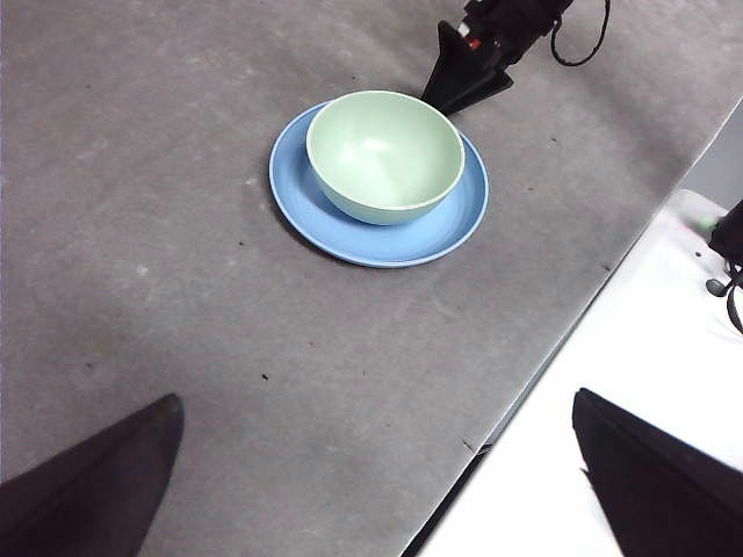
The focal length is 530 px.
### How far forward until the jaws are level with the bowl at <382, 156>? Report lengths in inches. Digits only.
16.5

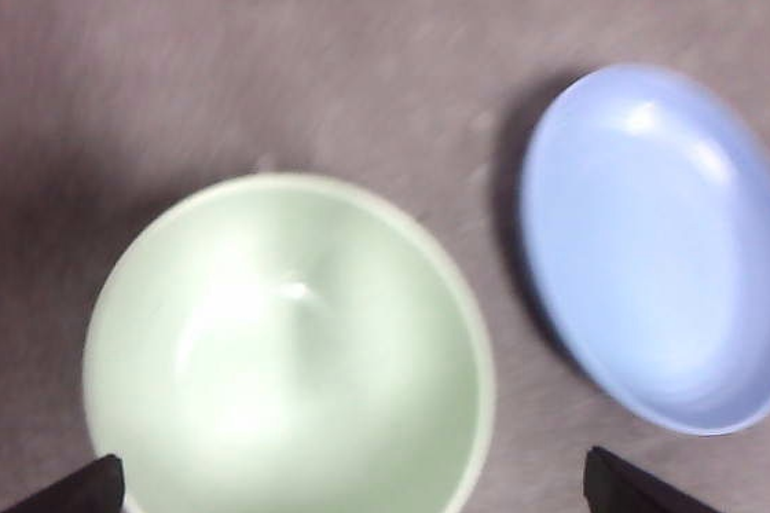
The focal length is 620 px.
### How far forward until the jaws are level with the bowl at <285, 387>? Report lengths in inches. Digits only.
4.8

